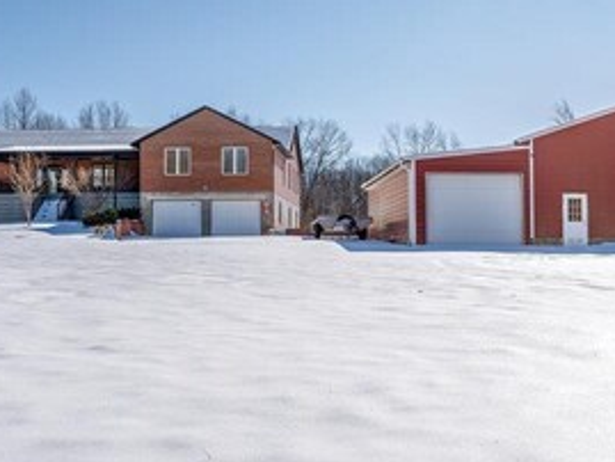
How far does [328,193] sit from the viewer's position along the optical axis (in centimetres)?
6192

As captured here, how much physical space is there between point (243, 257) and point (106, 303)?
700 cm

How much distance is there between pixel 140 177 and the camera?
3343cm

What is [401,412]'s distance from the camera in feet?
12.1

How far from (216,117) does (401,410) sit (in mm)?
29350

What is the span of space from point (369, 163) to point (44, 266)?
56.4m

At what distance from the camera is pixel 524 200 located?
72.9 feet

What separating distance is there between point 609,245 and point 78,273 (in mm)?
16156

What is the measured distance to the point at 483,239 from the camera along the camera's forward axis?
2260cm

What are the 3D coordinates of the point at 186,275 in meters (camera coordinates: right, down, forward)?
(-1.69, 0.61, 10.44)

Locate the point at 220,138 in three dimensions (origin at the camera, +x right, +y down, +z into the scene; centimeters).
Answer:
(-375, -409, 3206)

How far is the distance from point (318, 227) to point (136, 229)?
7299 millimetres

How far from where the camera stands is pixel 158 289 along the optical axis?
28.6 feet

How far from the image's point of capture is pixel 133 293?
27.0 feet

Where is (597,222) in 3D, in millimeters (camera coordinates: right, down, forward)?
(8889, -264, 22133)

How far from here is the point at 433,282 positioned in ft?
31.9

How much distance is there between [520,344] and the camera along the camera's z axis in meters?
5.35
